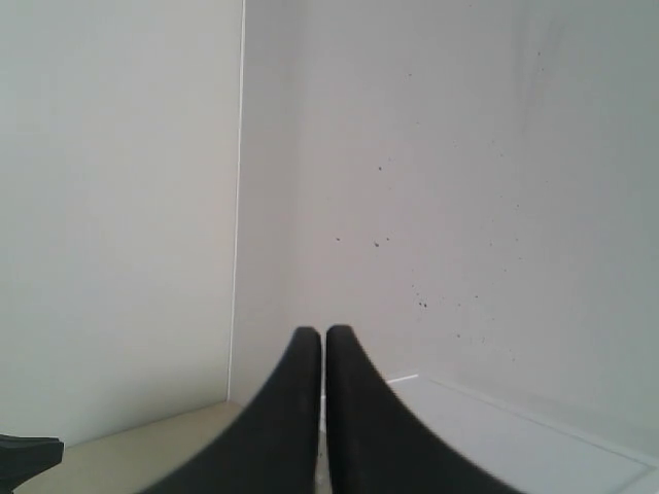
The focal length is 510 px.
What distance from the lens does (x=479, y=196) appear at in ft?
2.373

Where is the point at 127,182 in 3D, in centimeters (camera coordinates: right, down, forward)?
(-35.5, -7.4, 90.2)

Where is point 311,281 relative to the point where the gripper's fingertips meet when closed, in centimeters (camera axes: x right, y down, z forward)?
(-3.0, 7.4, 81.3)

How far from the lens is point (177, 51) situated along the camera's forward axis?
94.9 cm

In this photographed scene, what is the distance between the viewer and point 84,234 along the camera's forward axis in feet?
2.816

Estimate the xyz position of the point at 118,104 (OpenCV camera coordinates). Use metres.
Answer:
(-0.360, -0.206, 0.880)

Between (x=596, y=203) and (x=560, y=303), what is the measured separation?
0.440ft

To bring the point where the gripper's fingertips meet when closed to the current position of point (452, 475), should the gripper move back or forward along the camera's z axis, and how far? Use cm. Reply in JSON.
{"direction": "back", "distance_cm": 5.6}

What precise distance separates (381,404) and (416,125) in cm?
73.9

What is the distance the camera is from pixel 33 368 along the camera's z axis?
822 mm

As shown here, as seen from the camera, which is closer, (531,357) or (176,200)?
(531,357)

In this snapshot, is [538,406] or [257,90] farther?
[257,90]

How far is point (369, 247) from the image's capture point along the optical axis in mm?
847

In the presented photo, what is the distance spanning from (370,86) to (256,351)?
0.563 m

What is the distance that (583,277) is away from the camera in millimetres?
640

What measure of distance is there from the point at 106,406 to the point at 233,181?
1.588ft

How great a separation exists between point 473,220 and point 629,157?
20.7cm

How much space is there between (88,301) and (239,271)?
0.968 feet

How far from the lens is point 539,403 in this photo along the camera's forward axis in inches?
26.70

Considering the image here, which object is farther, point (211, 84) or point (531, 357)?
point (211, 84)

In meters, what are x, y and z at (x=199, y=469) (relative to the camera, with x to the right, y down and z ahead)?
(-0.016, 0.031, 0.064)

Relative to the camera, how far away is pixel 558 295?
0.659 m

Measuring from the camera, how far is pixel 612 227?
0.619 metres

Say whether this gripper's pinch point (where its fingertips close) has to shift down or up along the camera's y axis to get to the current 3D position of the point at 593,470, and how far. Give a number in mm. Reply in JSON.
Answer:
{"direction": "down", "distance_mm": 217}

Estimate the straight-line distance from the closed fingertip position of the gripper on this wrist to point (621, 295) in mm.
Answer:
609
